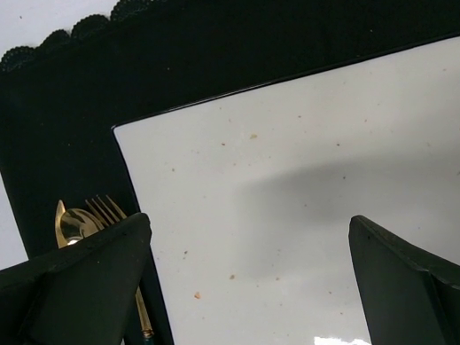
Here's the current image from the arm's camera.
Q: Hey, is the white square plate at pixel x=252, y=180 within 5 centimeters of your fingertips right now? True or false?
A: false
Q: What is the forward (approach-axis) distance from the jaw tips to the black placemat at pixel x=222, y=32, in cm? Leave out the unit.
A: 13.0
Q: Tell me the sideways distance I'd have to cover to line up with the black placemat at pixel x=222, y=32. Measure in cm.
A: 1.9 to the left
